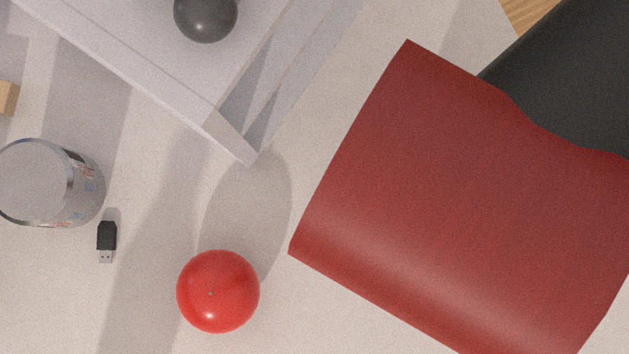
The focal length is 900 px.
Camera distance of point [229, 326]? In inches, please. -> 31.2
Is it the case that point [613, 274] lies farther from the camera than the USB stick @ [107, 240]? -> No
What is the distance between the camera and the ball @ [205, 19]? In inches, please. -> 21.2
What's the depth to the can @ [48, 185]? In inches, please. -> 29.6
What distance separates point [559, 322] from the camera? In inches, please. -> 11.5
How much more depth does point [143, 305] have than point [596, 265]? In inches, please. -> 22.1
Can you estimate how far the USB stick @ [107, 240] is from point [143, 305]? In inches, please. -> 2.7
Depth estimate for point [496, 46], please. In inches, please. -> 33.7
